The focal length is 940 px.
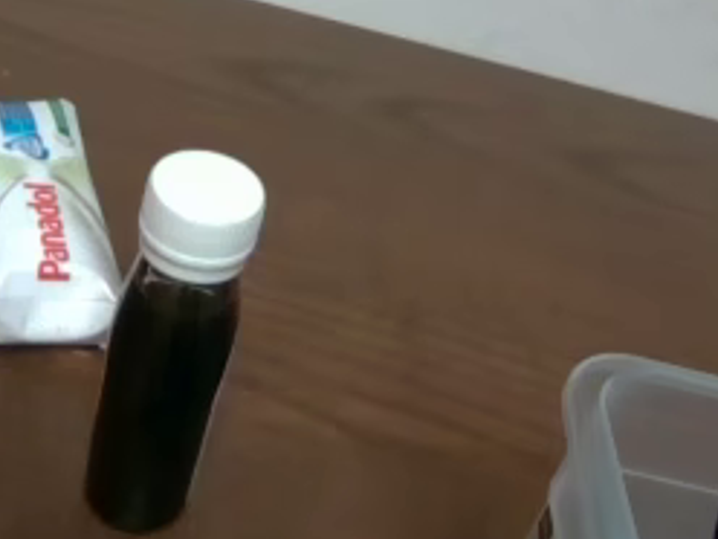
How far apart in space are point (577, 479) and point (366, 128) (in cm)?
32.6

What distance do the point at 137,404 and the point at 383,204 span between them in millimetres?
224

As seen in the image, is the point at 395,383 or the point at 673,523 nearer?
the point at 673,523

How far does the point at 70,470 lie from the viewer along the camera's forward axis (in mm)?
286

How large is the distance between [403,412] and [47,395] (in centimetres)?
12.6

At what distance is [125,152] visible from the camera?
42.3 centimetres

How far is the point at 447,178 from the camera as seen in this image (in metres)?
0.49

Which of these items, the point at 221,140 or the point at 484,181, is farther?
the point at 484,181

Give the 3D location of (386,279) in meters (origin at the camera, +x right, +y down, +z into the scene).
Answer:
(0.010, 0.004, 0.406)

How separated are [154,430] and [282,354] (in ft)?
0.35

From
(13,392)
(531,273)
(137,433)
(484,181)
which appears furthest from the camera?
(484,181)

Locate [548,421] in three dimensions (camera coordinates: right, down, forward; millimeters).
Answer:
(69, 55, 367)

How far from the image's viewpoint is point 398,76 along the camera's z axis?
1.838 ft

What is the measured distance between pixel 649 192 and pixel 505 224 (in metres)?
0.11

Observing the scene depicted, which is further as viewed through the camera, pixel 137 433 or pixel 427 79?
pixel 427 79

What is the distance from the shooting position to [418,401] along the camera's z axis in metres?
0.36

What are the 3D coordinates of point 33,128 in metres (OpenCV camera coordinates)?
(-0.129, -0.055, 0.356)

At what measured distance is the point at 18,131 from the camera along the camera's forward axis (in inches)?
13.81

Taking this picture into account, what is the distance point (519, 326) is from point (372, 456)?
109 millimetres

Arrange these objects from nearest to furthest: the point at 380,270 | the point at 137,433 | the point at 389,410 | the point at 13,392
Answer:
1. the point at 137,433
2. the point at 13,392
3. the point at 389,410
4. the point at 380,270

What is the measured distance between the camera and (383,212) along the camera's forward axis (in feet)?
1.46

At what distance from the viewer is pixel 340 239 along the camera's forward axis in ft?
1.38

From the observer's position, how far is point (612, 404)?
232mm
